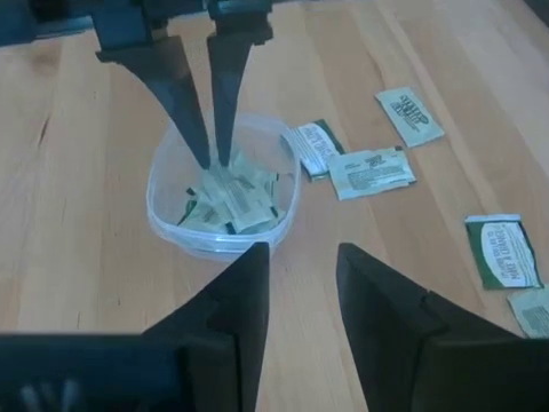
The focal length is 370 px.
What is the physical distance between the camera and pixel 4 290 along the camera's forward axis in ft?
0.746

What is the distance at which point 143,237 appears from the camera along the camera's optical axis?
248mm

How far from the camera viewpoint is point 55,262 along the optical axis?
9.34 inches

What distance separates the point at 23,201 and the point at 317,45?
0.283 m

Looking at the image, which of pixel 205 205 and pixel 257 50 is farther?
pixel 257 50

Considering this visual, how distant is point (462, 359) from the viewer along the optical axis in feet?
0.161

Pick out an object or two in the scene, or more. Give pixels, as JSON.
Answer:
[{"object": "clear plastic cup", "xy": [224, 189]}]

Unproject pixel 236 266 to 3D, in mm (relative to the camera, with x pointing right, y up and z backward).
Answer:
(-9, -14, -85)

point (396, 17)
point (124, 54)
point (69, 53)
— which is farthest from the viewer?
point (396, 17)

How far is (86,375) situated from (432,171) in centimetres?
28.6

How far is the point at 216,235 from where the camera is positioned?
0.190 meters

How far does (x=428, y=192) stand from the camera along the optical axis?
27.0cm

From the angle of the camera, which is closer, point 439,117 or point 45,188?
point 45,188

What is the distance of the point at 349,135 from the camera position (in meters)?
0.296

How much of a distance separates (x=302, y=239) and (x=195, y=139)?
10.0cm

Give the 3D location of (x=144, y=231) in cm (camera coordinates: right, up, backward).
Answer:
(-8.9, -1.8, -25.0)

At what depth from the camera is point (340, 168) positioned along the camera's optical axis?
10.87 inches

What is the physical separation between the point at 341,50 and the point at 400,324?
33.1 cm
